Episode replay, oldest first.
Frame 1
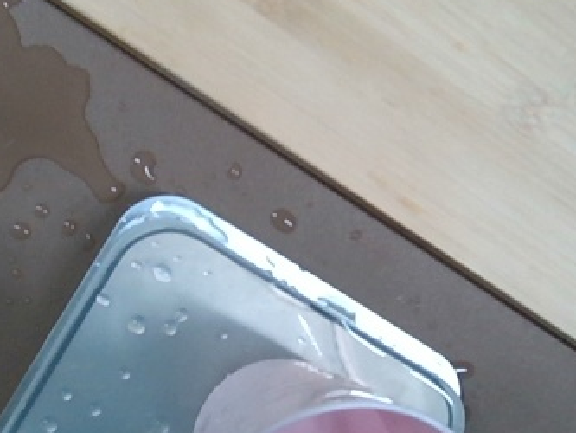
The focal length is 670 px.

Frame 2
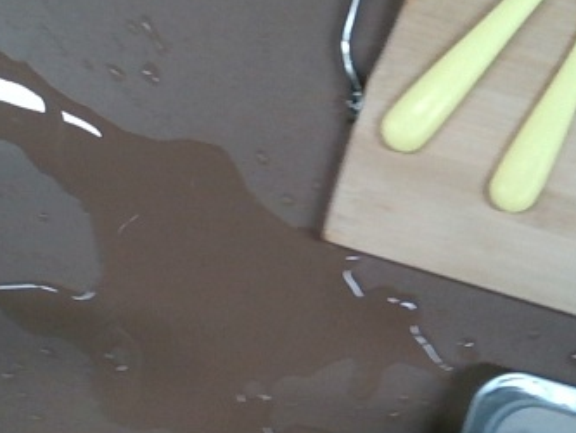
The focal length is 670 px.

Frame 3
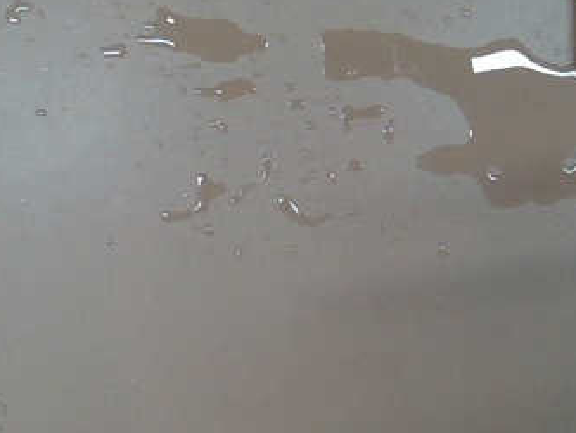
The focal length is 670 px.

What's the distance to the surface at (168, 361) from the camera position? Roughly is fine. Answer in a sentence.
I'd estimate 0.62 metres.
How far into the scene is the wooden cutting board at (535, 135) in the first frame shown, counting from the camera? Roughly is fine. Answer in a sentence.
That's 0.26 metres.
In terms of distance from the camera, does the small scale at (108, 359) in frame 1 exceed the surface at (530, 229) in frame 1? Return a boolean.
False
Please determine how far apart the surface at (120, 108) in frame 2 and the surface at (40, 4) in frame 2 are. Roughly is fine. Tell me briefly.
Roughly 0.06 metres.
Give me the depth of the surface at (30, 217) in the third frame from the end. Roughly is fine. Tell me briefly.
Roughly 0.25 metres from the viewpoint.
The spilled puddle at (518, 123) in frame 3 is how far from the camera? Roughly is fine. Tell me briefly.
About 0.62 metres.
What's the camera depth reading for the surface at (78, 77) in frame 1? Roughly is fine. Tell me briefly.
Estimated at 0.25 metres.
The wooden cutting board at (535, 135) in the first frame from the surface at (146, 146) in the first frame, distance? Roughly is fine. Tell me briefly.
Approximately 0.15 metres.
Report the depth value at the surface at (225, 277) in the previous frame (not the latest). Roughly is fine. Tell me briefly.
Close to 0.34 metres.
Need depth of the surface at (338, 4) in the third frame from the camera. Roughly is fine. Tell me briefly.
0.60 metres.
